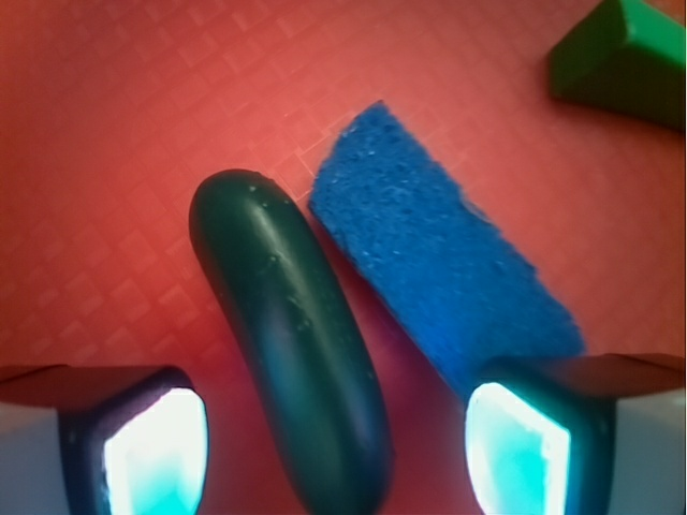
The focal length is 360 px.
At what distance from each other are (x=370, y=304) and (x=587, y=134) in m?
0.08

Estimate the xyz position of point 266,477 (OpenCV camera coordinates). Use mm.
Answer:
(-15, 53, 84)

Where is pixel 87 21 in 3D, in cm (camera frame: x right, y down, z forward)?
(-6.3, -6.3, 8.5)

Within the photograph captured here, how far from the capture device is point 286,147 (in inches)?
3.43

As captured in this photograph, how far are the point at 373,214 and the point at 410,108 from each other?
39mm

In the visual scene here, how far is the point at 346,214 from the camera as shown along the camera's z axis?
6.9 centimetres

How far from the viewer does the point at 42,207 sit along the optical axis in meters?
0.08

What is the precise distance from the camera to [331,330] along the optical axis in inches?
2.42

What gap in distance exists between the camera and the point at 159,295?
84 millimetres

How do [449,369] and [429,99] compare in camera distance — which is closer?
[449,369]

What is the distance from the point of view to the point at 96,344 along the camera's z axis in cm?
8.2

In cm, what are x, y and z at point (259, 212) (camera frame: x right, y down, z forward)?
(-1.2, -0.9, 6.2)

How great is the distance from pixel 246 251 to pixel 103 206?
0.155 ft

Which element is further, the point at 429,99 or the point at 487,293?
the point at 429,99

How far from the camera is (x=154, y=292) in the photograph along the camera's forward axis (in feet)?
0.27

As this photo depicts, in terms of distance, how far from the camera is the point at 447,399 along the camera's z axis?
0.290ft

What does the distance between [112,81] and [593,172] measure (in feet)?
0.43

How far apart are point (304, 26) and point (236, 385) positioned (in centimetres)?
9.2

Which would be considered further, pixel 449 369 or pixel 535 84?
pixel 535 84

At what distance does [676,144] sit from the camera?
0.317ft

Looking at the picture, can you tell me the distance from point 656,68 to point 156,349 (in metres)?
0.14
